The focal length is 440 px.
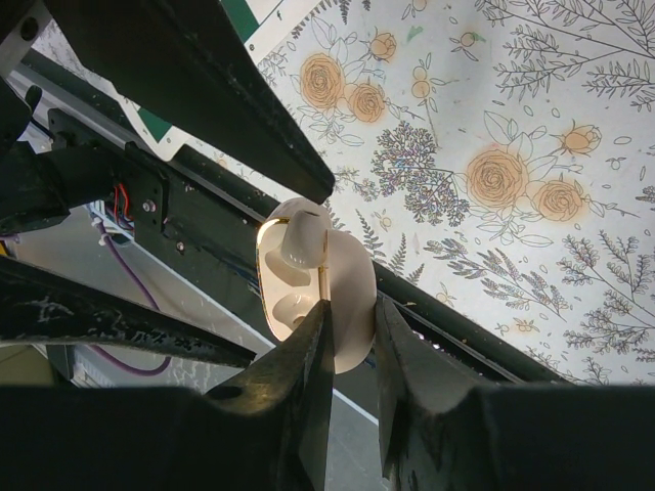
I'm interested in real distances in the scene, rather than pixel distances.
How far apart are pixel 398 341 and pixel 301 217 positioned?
5.5cm

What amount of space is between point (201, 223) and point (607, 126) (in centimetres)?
37.5

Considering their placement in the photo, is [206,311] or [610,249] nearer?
[610,249]

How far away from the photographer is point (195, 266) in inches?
19.80

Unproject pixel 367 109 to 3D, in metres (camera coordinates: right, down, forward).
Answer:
(0.030, -0.098, 0.320)

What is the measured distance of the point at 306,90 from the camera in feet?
1.13

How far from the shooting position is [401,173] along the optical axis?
324 mm

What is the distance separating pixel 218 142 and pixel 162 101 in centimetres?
1.5

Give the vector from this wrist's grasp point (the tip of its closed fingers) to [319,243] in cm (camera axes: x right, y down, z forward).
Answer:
(-1.1, -2.0, -1.2)

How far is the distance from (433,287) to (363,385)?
138 mm

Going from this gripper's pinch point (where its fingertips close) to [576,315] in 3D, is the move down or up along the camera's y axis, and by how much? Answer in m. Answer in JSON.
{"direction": "down", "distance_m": 0.028}

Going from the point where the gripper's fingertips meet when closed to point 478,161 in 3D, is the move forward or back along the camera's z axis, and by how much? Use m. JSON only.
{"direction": "forward", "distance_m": 0.140}

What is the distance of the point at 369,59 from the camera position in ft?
1.00

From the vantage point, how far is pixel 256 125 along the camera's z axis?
0.10 m

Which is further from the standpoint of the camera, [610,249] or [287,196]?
[287,196]

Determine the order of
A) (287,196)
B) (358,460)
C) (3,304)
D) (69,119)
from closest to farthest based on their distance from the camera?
1. (3,304)
2. (287,196)
3. (358,460)
4. (69,119)

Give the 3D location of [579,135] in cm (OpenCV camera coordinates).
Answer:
(14.8, -6.5, 25.0)

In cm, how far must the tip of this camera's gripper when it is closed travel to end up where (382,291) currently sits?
23.4

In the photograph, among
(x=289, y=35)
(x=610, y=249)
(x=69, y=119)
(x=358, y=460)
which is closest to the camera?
(x=610, y=249)

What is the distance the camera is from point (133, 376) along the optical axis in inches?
28.04

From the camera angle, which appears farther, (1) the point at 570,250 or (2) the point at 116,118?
(2) the point at 116,118

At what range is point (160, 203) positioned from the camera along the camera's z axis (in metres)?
0.49

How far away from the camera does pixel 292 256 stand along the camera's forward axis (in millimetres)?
138

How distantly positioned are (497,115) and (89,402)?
0.933 feet

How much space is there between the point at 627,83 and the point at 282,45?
0.770 feet

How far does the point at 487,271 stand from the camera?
31.4cm

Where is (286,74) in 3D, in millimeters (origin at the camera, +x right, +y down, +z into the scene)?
(-32, -133, 348)
